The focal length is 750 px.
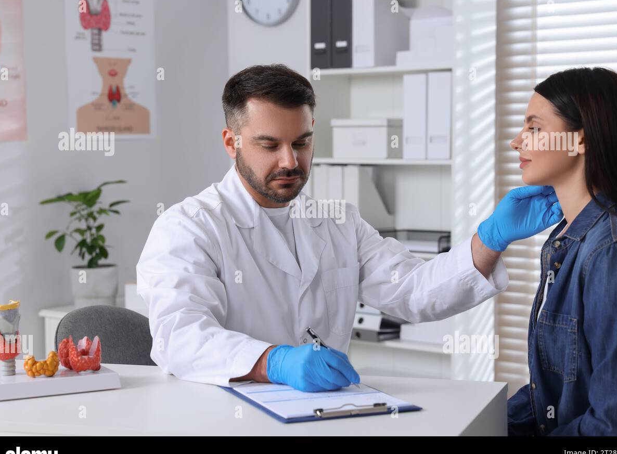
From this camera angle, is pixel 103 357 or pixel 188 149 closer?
pixel 103 357

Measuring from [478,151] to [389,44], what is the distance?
0.58 meters

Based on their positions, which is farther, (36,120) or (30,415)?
(36,120)

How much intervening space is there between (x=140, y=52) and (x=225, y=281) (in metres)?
1.90

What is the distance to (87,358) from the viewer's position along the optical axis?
136cm

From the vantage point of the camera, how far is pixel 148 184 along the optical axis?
3.37 metres

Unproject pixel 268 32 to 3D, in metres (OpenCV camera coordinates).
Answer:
(-0.19, -0.91, 3.50)

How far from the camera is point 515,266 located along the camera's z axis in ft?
9.06

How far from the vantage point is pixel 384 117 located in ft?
10.4

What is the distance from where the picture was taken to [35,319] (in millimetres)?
2945

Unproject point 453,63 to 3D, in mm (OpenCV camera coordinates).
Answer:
(519, -587, 2682)

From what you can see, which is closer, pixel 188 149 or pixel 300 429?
pixel 300 429

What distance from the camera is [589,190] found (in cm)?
144

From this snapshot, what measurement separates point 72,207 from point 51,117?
37 centimetres

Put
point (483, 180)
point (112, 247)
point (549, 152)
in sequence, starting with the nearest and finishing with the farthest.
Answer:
point (549, 152) < point (483, 180) < point (112, 247)

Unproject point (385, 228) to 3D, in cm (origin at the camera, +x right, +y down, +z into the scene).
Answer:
(32, 0, 314)

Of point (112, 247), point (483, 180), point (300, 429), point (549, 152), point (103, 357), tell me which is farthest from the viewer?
point (112, 247)

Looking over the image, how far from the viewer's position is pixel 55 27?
2971mm

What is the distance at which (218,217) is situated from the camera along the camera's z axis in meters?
1.74

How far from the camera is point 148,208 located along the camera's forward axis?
11.1 ft

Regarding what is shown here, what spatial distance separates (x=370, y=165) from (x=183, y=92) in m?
0.99

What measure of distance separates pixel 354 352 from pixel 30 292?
138 centimetres

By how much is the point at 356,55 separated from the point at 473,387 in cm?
184
